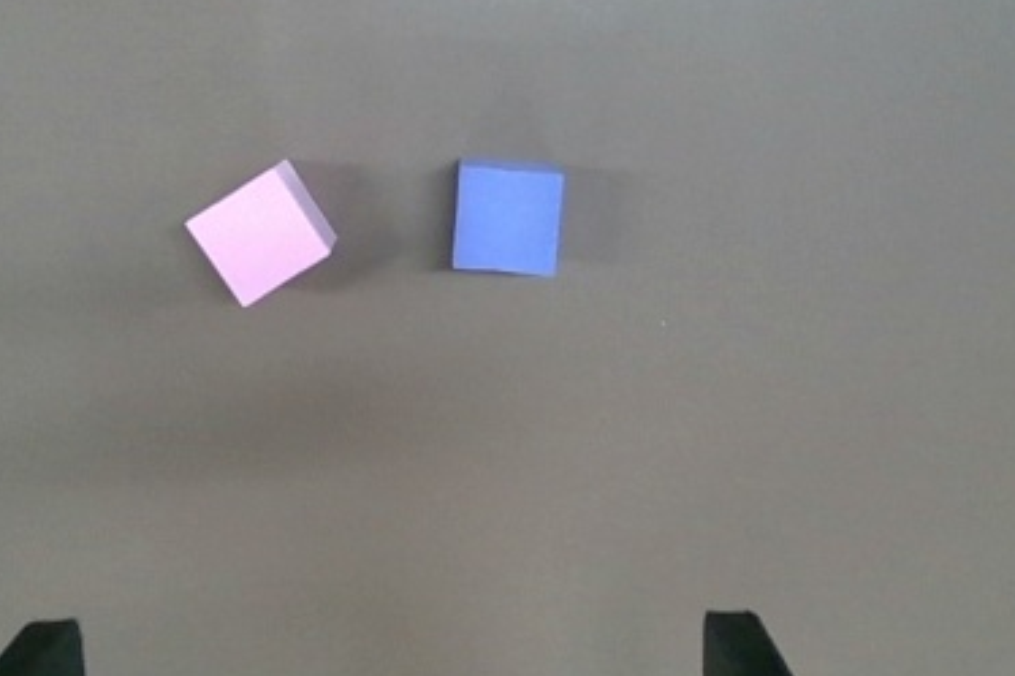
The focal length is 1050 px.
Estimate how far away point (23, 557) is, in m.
0.704
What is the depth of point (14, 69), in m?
0.645
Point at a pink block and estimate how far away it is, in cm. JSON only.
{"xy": [261, 234], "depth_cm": 60.3}
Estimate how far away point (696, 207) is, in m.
0.666
